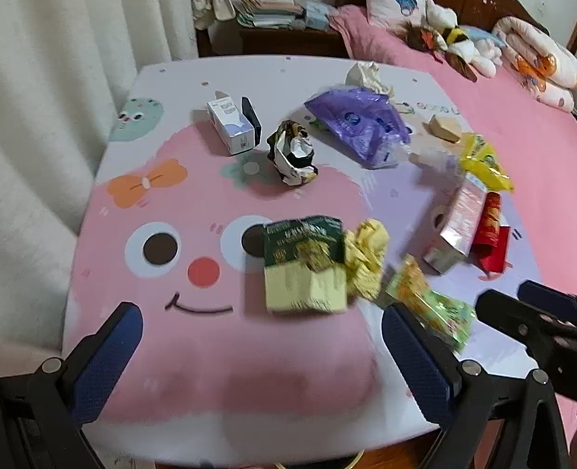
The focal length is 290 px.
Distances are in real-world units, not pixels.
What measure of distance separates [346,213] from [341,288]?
109mm

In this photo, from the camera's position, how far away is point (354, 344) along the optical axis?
0.267 meters

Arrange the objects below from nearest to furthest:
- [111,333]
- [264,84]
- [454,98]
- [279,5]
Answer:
1. [111,333]
2. [264,84]
3. [454,98]
4. [279,5]

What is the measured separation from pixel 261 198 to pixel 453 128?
363 mm

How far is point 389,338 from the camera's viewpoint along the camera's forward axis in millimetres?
106

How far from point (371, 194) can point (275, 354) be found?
225 millimetres

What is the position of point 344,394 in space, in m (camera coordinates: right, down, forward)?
(0.056, 0.153, 0.242)

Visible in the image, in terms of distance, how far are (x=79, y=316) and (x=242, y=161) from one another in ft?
0.906

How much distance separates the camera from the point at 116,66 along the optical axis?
1.214 feet

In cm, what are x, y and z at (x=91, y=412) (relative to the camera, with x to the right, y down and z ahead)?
(-5.8, 5.6, 5.9)

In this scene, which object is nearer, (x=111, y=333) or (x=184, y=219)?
(x=111, y=333)

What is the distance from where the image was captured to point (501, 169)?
1.081ft

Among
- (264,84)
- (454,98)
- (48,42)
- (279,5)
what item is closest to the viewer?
(48,42)

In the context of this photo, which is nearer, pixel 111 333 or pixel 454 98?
pixel 111 333

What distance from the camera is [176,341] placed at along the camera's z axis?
0.820ft

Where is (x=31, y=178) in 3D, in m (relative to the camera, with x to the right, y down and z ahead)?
(-0.273, -0.058, 0.212)

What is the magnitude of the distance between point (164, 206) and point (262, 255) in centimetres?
13.2

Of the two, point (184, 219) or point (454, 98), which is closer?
point (184, 219)

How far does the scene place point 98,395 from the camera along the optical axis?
6.5cm

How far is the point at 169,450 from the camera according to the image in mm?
197

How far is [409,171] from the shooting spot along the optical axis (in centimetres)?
38.3

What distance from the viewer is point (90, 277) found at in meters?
0.266

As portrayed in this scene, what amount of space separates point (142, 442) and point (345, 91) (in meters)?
0.465
